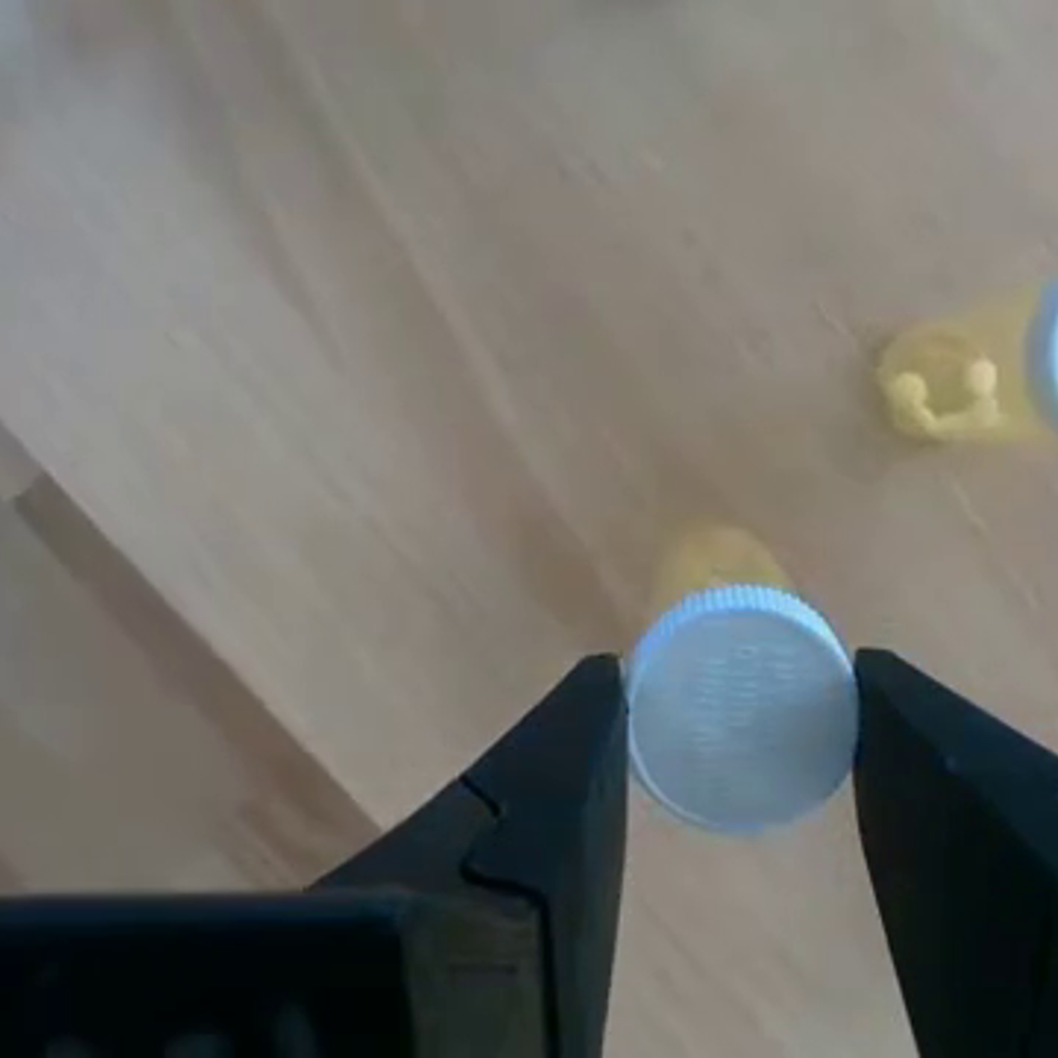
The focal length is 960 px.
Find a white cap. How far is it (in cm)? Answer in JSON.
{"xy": [742, 680], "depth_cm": 9.9}
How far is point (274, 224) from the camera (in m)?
0.156
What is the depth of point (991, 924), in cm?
6.7
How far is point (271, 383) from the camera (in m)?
0.159
